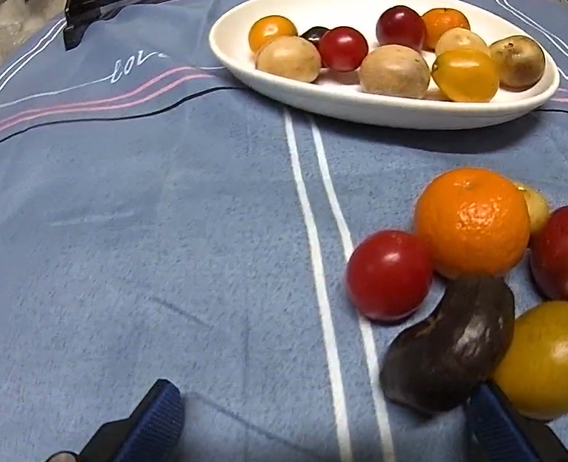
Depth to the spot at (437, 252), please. Roughly 13 centimetres.
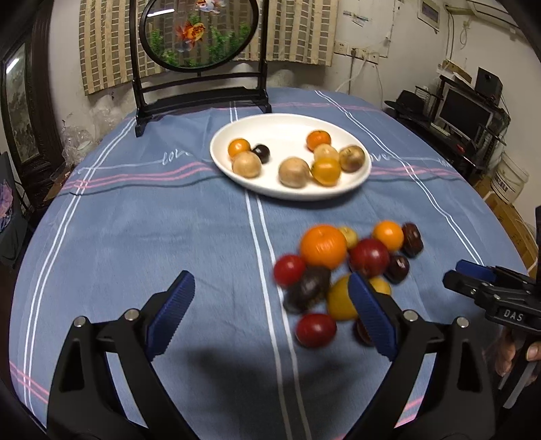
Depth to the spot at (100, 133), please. Roughly 94 centimetres.
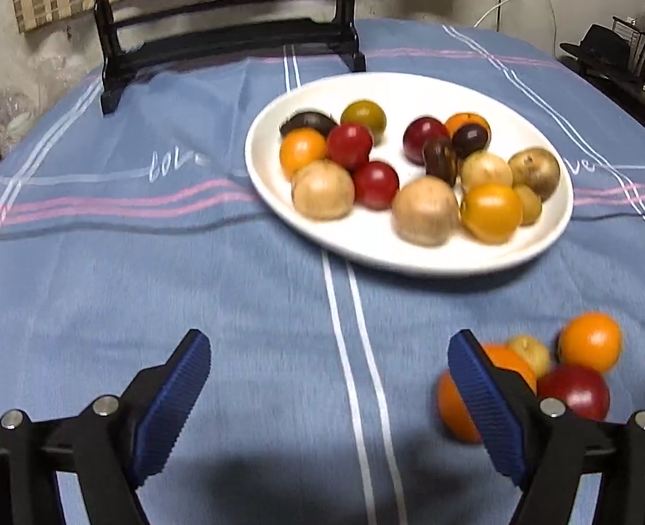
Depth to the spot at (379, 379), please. Roughly 17 centimetres.
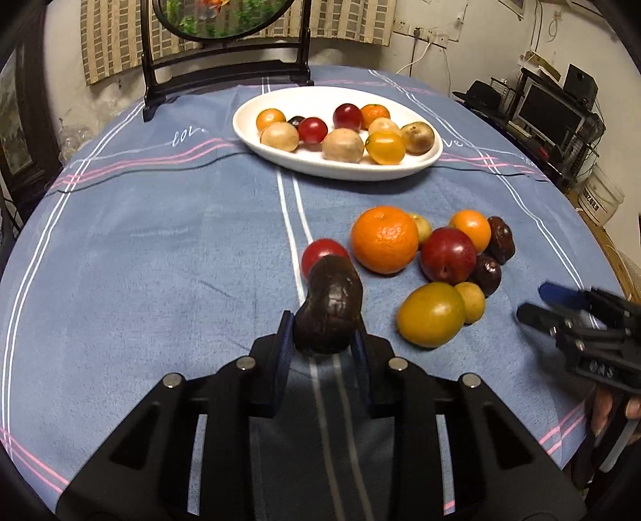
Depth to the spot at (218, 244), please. Roughly 17 centimetres.
